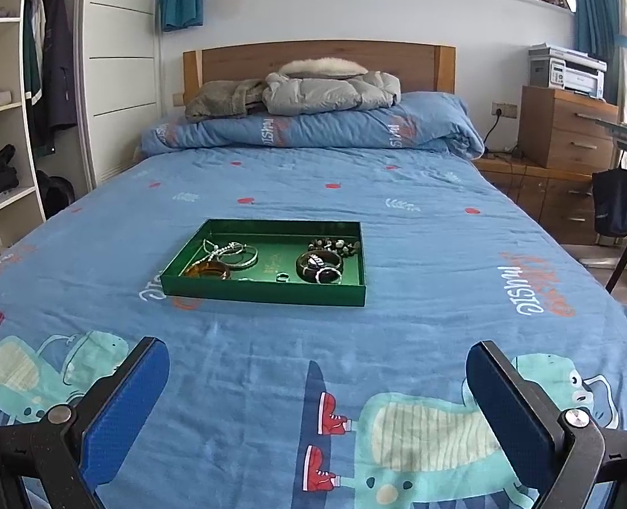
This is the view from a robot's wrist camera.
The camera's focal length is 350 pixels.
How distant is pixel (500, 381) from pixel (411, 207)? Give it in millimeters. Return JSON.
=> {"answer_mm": 777}
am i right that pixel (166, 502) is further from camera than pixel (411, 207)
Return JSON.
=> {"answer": false}
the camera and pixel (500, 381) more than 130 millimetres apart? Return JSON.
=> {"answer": false}
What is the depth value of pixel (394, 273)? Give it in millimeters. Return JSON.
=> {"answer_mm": 549}
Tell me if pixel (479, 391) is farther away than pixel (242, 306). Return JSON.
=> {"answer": false}
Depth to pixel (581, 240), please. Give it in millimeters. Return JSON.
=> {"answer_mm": 1612}
